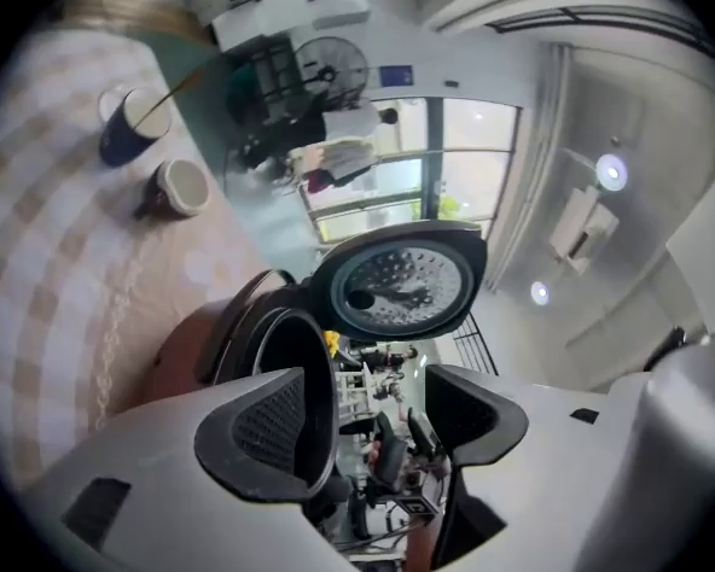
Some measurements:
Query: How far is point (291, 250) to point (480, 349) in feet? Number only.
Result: 16.2
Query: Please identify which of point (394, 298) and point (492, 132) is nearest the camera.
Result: point (394, 298)
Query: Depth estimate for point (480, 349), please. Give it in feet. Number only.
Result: 13.5
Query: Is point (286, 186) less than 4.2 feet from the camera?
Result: no
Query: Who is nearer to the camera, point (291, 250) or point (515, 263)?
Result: point (291, 250)
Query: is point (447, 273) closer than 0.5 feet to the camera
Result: no
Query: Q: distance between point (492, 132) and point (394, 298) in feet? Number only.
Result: 13.6
